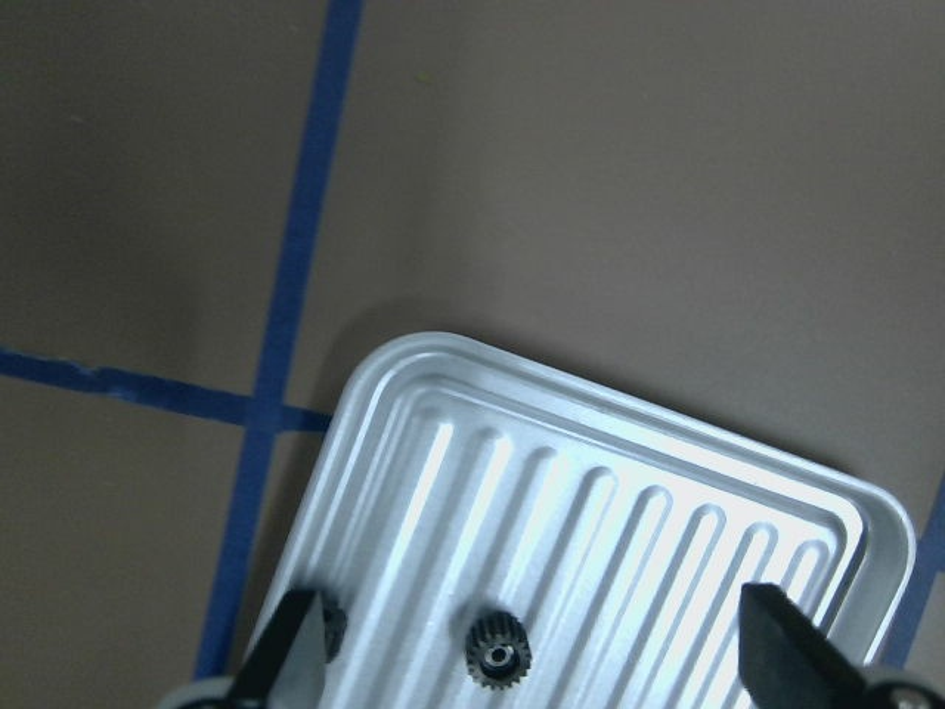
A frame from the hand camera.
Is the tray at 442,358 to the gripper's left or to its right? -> Left.
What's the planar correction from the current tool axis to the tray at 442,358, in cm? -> Left by 2.2 cm, then up by 5.0 cm.
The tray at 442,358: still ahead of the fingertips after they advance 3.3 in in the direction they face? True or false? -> False.
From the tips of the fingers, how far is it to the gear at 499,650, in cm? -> ~7.8 cm.
